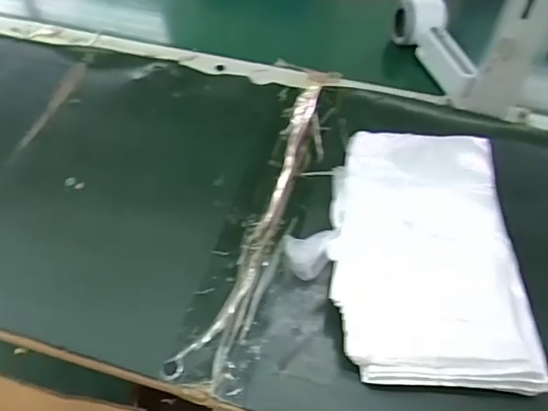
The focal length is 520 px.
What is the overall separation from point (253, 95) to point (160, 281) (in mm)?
255

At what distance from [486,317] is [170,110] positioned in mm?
410

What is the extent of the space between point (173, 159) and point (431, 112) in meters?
0.29

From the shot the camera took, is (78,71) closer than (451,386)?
No

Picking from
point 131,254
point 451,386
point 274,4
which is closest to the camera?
point 451,386

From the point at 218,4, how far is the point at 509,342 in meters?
2.09

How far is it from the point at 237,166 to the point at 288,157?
0.187 feet

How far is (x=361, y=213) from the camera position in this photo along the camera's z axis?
49.0 cm

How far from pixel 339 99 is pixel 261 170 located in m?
0.14

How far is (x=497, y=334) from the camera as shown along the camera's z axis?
0.41 meters

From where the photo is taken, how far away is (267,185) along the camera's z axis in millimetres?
562

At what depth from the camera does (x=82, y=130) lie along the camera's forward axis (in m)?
0.60

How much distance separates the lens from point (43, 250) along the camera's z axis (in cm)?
53.4

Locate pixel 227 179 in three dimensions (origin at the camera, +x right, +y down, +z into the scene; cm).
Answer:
(-5.1, -2.9, 57.7)

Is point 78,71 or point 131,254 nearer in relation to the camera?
point 131,254

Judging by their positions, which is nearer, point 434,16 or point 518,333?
point 518,333

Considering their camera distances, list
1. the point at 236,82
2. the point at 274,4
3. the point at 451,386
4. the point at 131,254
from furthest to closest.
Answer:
the point at 274,4
the point at 236,82
the point at 131,254
the point at 451,386

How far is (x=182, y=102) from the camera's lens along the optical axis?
637mm

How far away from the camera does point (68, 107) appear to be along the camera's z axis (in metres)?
0.62

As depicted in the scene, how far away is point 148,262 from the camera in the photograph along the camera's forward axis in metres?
0.55

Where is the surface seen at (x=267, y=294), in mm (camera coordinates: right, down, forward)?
(-7, 81, 474)

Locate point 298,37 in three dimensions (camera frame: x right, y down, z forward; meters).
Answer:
(0.094, -0.662, 2.113)

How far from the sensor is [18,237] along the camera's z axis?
0.53 meters
